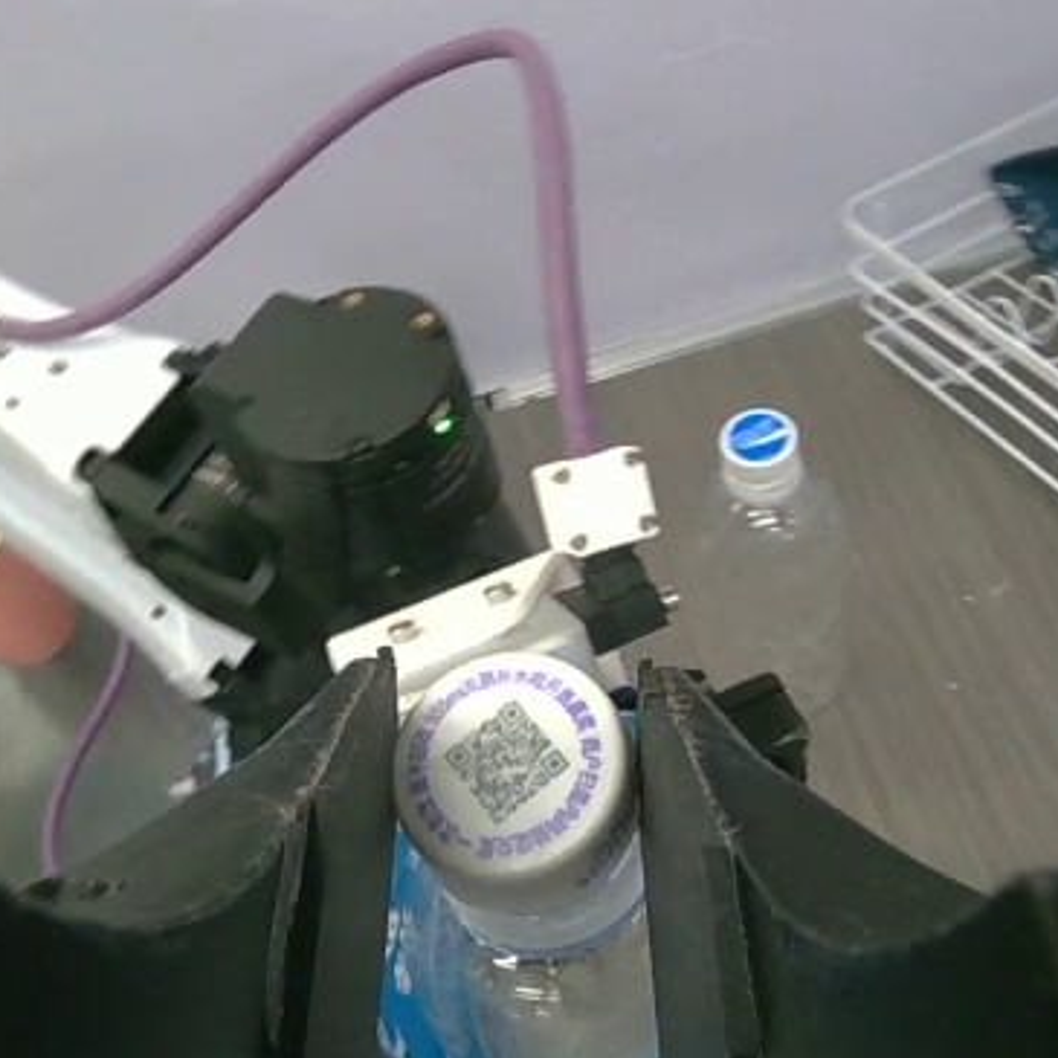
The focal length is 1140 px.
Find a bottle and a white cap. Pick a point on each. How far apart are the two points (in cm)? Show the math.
Bottle: pixel (775, 531), depth ~ 47.6 cm
White cap: pixel (517, 801), depth ~ 13.1 cm
Difference in the image plane ~ 10.7 cm
Depth difference = 47.6 - 13.1 = 34.5 cm
Straight-line distance = sqrt(difference in the image plane**2 + depth difference**2) = sqrt(10.7**2 + 34.5**2) = 36.1 cm
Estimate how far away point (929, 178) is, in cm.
78.2
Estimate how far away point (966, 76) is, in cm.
72.9
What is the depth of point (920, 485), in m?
0.675
